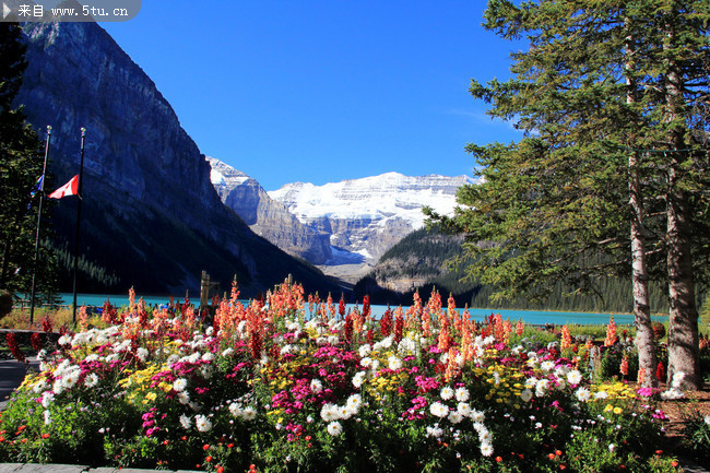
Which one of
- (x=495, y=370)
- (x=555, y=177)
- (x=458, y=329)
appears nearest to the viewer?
(x=495, y=370)

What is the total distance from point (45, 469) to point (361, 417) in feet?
11.4

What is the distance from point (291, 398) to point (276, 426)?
47 cm

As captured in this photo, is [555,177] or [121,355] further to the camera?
[555,177]

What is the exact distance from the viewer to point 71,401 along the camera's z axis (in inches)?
236

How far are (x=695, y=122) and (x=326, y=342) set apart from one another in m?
9.48

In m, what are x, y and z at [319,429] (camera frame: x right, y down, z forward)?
(-0.41, 2.24, 5.46)

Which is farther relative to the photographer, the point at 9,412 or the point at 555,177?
the point at 555,177

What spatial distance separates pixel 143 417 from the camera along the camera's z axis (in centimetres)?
543

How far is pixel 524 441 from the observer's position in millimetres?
5512

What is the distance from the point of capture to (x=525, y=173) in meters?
11.7

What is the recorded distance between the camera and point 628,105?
943 centimetres

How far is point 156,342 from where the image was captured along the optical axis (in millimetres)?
7719

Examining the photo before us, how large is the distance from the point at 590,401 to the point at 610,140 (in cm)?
497

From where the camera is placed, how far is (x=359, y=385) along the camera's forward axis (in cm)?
598

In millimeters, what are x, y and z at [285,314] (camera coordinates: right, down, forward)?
(-1393, 1558, 9484)

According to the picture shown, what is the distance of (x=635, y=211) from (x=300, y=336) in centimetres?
787

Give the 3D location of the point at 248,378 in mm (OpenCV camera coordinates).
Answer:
(-1463, 1951, 6488)

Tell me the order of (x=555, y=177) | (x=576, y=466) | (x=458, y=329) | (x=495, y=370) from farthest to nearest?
(x=555, y=177)
(x=458, y=329)
(x=495, y=370)
(x=576, y=466)

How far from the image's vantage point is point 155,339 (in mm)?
8016

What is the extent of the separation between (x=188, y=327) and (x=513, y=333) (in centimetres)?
1027

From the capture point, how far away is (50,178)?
2341 cm

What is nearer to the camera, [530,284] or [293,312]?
[293,312]
